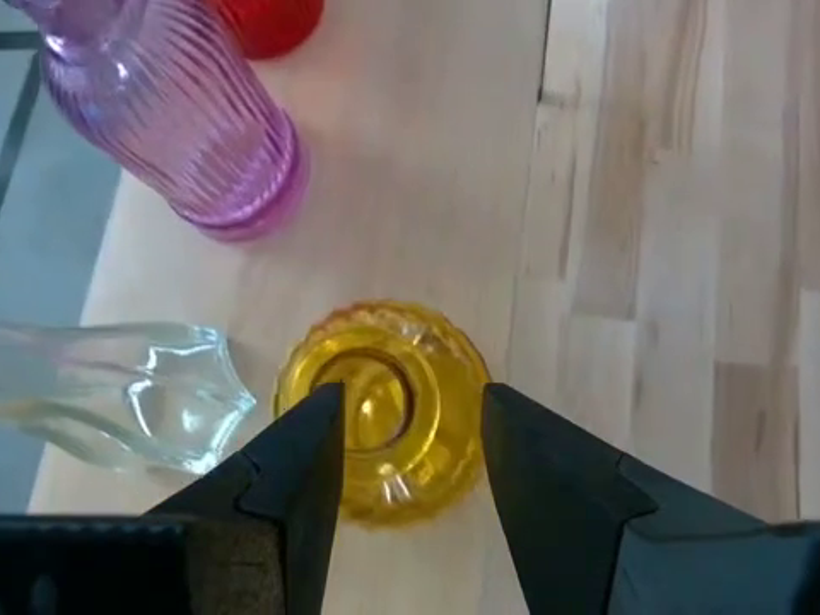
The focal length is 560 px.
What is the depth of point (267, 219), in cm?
24.1
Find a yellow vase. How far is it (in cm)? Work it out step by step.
Pixel: (388, 349)
Opposite edges: (331, 314), (454, 499)
Size in the image = √((454 − 331)² + (499 − 314)²) = 222 px
Actual size ≈ 5.3 cm
Distance from the camera = focal length × actual size / size in the image = 560 × 5.3 / 222 = 13.4 cm
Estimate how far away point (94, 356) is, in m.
0.168
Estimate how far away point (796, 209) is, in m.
0.336
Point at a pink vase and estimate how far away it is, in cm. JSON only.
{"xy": [156, 91], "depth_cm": 16.7}
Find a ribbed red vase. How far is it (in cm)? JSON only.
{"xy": [277, 28], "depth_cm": 25.9}
